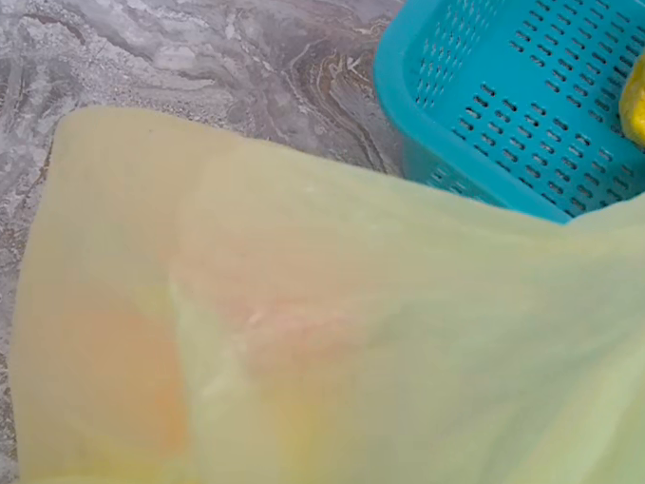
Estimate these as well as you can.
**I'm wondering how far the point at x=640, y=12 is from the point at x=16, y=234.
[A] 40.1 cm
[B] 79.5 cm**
[A] 40.1 cm

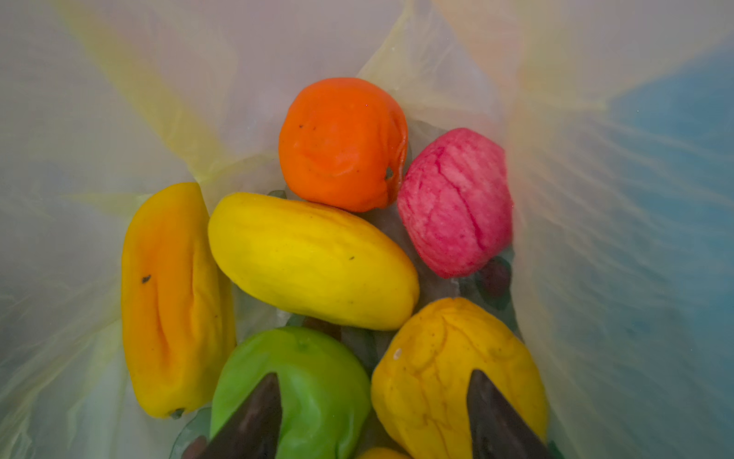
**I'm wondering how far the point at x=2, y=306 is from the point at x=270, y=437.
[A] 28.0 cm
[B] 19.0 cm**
[A] 28.0 cm

